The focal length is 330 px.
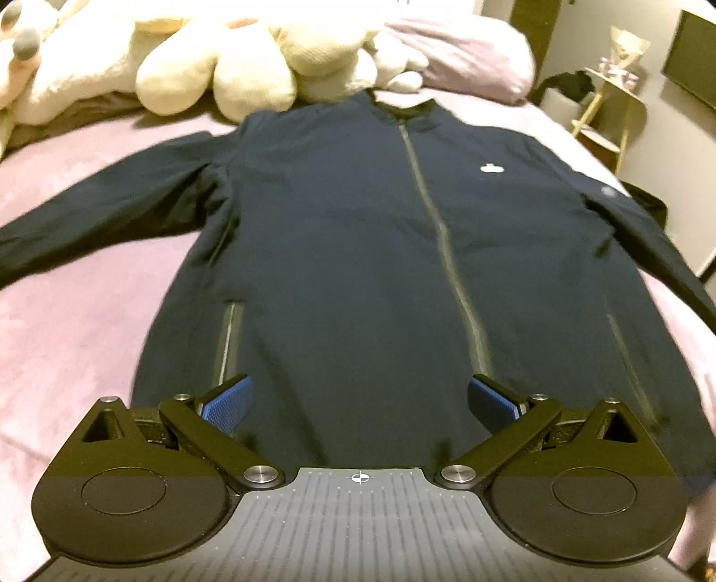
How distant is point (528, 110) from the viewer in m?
0.748

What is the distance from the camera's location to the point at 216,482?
0.056m

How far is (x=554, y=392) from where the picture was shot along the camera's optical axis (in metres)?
0.209

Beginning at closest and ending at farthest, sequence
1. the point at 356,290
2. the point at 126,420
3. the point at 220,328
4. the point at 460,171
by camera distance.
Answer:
the point at 126,420 → the point at 220,328 → the point at 356,290 → the point at 460,171

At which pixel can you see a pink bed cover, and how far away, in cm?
(80, 313), 22.9 cm

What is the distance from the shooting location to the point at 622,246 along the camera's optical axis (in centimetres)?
36.5

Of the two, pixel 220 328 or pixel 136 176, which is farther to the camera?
pixel 136 176

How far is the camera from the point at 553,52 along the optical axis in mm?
1987

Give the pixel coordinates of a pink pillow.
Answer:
(470, 49)

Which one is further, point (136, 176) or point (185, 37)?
point (185, 37)

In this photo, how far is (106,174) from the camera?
1.102 ft

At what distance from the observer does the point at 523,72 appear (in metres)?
0.693

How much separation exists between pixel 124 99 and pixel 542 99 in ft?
8.316

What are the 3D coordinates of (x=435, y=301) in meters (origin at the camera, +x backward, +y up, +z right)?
(-0.256, -0.003, 0.060)

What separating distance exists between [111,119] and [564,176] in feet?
2.967

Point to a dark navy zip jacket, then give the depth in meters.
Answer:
[358, 233], 0.298 meters

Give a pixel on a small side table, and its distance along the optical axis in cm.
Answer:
(613, 103), 147.8 cm

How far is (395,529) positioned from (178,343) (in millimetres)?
193

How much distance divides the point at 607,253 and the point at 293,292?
1.192ft

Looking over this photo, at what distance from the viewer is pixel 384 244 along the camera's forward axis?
0.292m

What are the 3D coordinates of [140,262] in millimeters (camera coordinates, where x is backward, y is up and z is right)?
(-277, 35, -212)
